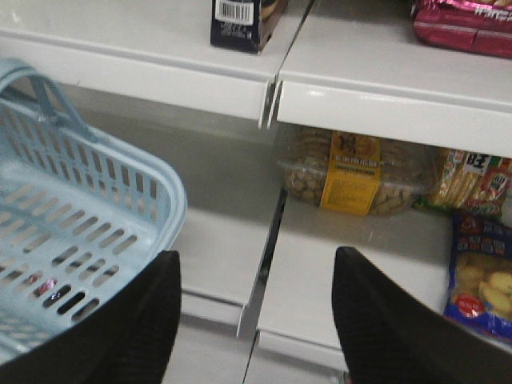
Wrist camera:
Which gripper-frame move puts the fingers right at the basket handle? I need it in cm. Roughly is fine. Left 17 centimeters, then up 4 centimeters, then forward 20 centimeters
